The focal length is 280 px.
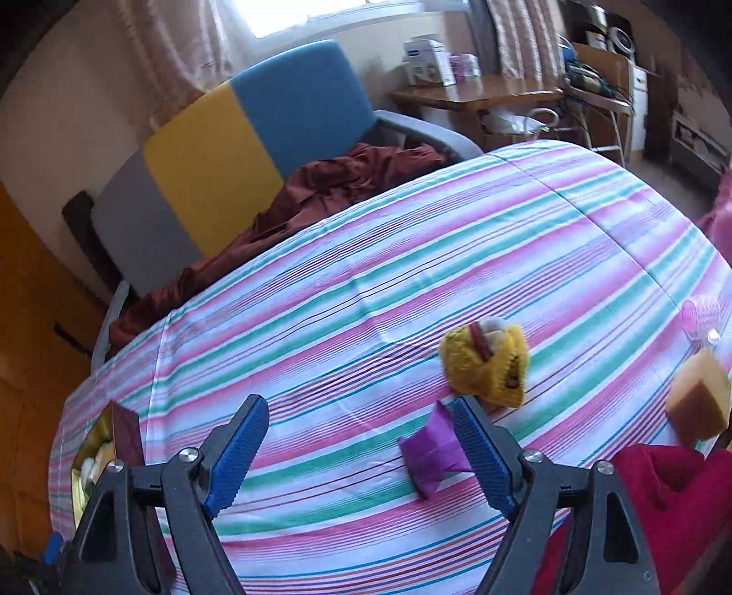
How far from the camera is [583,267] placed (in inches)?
9.18

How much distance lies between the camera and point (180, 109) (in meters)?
0.65

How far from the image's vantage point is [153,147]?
622mm

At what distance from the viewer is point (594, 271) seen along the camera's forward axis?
0.22 m

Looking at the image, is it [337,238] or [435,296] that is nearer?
[435,296]

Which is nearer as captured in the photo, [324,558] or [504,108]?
[324,558]

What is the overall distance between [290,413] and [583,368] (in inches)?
10.70

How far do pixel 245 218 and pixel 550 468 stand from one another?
983 mm

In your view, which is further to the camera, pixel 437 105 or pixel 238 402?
pixel 437 105

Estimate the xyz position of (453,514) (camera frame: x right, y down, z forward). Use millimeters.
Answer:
(67, 140, 159)

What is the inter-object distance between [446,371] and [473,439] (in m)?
0.12

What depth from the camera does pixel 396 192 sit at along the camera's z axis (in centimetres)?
41.5

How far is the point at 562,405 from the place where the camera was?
174mm

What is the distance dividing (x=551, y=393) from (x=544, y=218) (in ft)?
0.77

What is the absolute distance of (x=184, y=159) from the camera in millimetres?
676

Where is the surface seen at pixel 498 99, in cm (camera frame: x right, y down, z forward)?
(41.9, -66.4, 57.6)

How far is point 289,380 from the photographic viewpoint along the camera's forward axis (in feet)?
0.91
